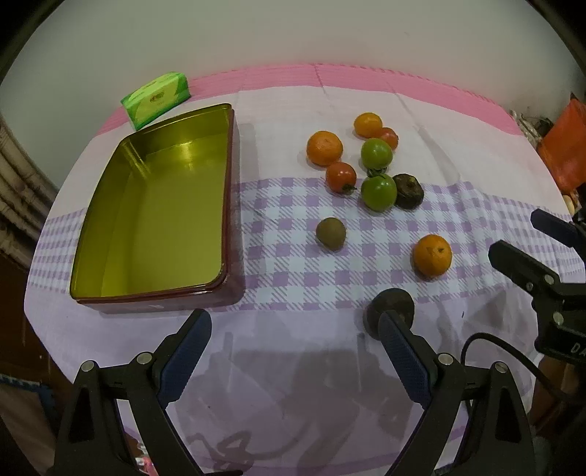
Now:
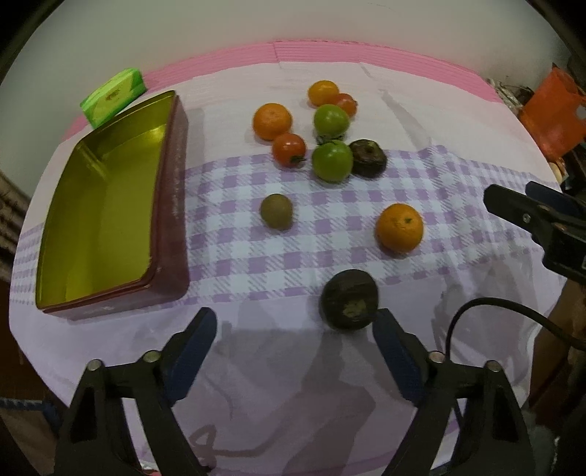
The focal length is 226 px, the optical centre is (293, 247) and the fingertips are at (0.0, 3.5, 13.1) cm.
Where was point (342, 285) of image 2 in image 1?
[388, 301]
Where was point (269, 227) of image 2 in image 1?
[323, 247]
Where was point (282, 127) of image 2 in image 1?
[335, 155]
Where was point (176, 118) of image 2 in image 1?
[233, 131]
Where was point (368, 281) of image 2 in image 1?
[408, 299]
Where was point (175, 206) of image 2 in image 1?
[236, 217]
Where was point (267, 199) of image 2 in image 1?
[324, 222]
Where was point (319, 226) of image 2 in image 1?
[365, 249]
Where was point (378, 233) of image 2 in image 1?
[414, 259]
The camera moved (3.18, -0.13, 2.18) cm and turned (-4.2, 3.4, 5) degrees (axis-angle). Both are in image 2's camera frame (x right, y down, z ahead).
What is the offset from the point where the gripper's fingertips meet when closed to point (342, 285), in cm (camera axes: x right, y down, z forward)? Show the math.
Same point in image 1: (388, 301)
Lens distortion: too large to triangulate
Depth ~ 13.0 cm
Right of the camera = (x - centre x) * depth / focal length = (342 - 293) * 13.0 / 226 = 2.8 cm
Down from the camera = (y - centre y) * depth / focal length = (285 - 247) * 13.0 / 226 = 2.2 cm
Offset = (right, down, depth) - fingertips = (2.8, 2.2, 13.0) - (0.0, 3.5, 13.1) = (2.8, -1.3, -0.1) cm
Would closing now pinch that exact spot? maybe
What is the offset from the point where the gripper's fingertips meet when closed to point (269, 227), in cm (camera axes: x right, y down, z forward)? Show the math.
Same point in image 1: (323, 247)
Lens distortion: small
Corrected for the turn = (323, 247) rotated by (4.2, -3.4, -5) degrees = (309, 228)
Disparity in x = 309 - 269 = 40 px
Pixels from centre = 309 - 293 = 16 px
Depth = (focal length * move right - pixels from centre * move ahead) / disparity = (226 * 3.18 - 16 * 2.18) / 40 = (718.68 - 34.88) / 40 = 683.8 / 40 = 17.1 cm
Right of the camera = (x - centre x) * depth / focal length = (269 - 293) * 17.1 / 226 = -1.8 cm
Down from the camera = (y - centre y) * depth / focal length = (227 - 247) * 17.1 / 226 = -1.5 cm
Offset = (right, down, depth) - fingertips = (-1.8, -1.5, 17.1) - (0.0, 3.5, 13.1) = (-1.8, -5.0, 4.0) cm
Would closing now pinch that exact spot? no
